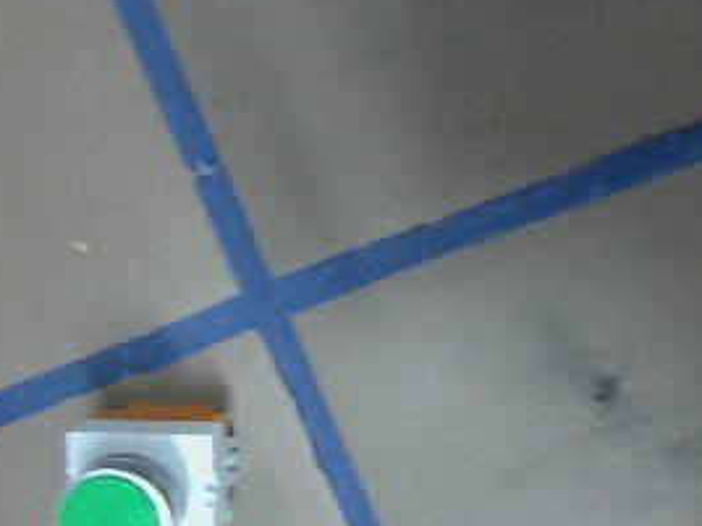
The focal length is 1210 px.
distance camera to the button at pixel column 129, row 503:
314mm
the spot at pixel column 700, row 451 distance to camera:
336mm
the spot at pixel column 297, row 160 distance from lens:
341mm
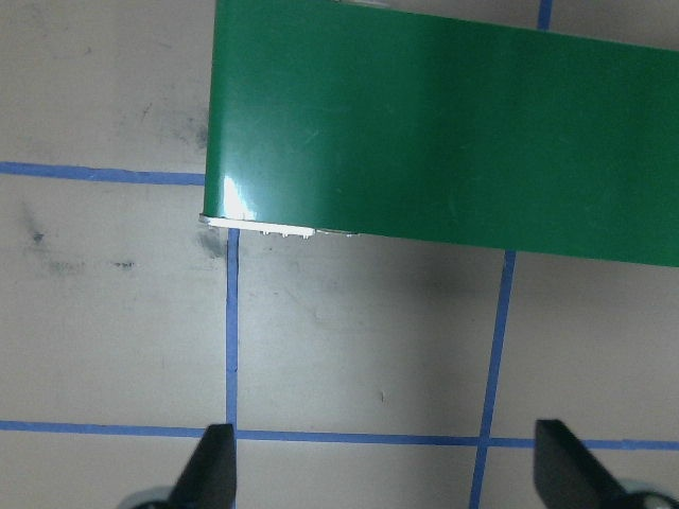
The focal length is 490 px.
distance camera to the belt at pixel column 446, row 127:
341mm
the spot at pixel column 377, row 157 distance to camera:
342mm
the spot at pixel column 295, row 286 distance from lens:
434mm
